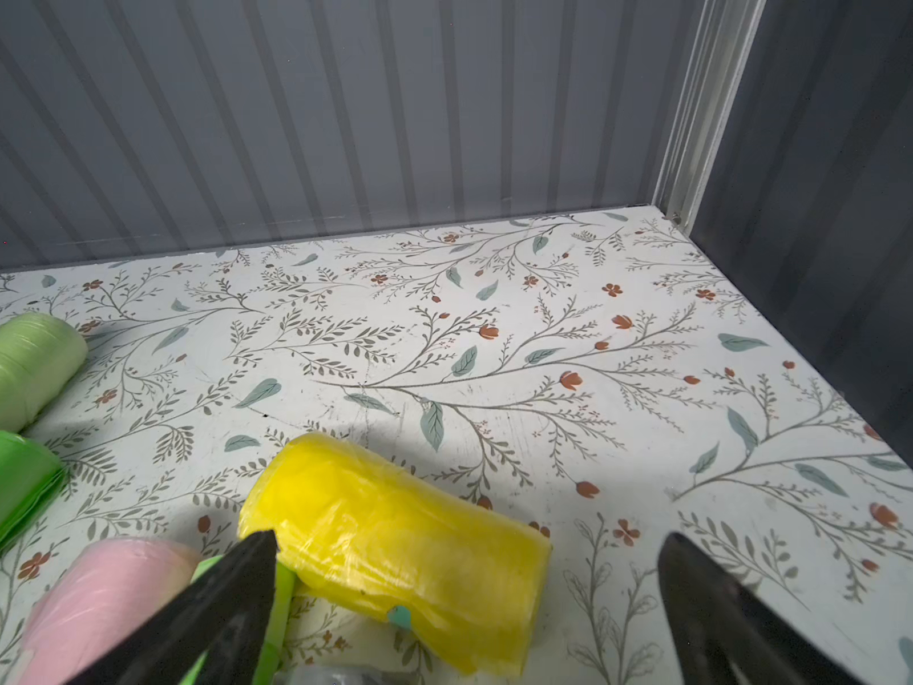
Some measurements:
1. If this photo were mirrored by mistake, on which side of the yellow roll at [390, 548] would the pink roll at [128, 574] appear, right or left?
right
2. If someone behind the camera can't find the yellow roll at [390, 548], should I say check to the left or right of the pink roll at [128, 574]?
right
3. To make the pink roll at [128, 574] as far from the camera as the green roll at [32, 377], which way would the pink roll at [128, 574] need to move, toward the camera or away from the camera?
away from the camera
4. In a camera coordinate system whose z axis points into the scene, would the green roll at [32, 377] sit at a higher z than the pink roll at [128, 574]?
yes
